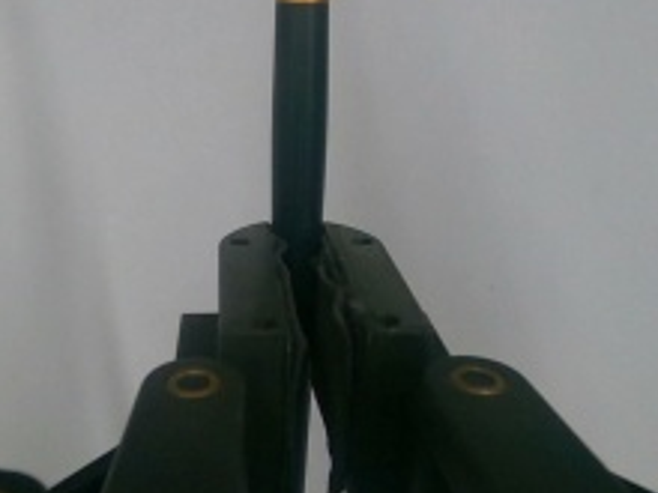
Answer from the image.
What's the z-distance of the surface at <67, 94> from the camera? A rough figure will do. about 19 cm
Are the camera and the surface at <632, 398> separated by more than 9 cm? yes
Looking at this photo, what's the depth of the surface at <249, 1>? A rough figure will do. about 22 cm
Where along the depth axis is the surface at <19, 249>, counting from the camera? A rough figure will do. about 18 cm
